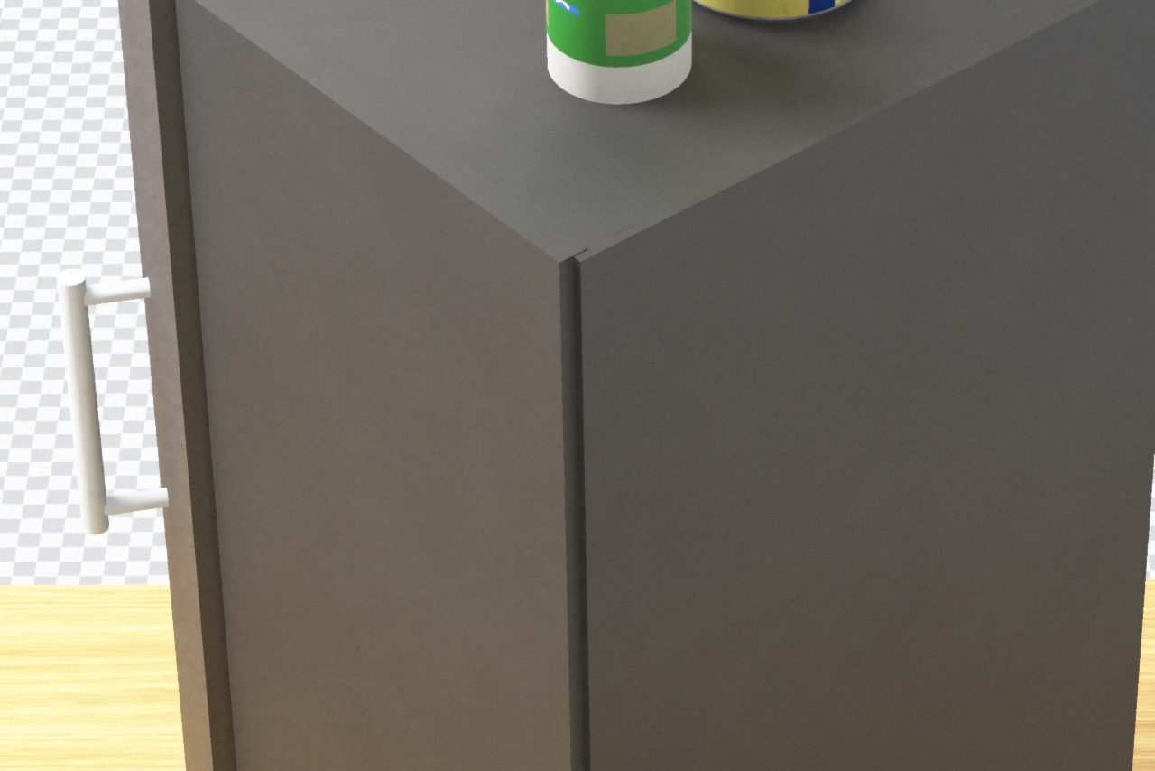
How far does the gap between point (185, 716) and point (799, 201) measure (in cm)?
53.4

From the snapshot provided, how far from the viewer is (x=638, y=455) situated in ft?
5.475

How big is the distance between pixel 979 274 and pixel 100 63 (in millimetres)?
2245

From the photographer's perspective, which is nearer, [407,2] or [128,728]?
[407,2]

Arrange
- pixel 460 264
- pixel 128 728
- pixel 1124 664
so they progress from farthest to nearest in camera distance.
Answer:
pixel 128 728
pixel 1124 664
pixel 460 264

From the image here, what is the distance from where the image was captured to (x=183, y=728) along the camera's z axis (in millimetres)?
2115

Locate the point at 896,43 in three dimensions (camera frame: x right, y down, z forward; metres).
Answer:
(0.109, -0.117, 1.695)

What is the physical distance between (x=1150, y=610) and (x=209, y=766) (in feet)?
1.646

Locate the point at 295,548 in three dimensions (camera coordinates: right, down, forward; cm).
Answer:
(-10.5, 6.0, 183.6)

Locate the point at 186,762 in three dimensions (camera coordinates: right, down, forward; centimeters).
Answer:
(-16.8, 16.2, 213.0)

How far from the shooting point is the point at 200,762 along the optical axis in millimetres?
2032

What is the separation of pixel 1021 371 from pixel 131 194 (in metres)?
2.055

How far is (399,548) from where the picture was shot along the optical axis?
69.69 inches

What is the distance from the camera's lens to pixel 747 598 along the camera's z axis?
1.749 meters

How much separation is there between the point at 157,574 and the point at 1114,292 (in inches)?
66.90

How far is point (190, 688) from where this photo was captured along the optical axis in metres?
2.030

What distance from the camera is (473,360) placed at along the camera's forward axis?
5.481 ft

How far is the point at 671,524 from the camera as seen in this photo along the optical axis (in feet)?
5.575

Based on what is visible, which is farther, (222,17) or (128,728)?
(128,728)

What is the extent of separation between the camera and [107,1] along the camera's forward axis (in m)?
3.989

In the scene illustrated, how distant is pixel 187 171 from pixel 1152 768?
0.612 meters

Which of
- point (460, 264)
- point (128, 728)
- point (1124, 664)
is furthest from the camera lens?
point (128, 728)

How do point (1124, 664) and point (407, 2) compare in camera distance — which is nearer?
point (407, 2)
